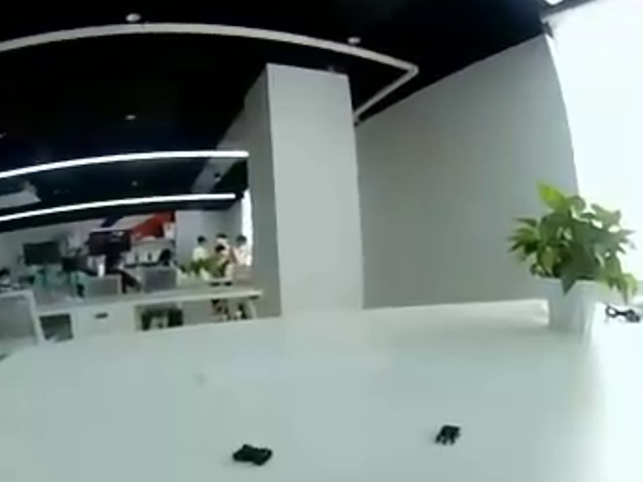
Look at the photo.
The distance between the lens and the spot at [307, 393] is 45.8 cm.
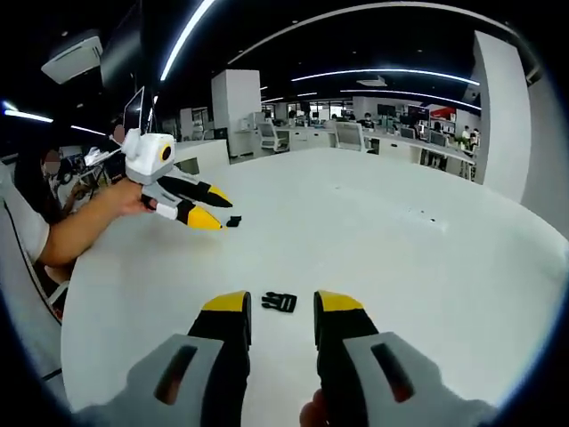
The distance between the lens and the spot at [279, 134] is 321.7 cm.
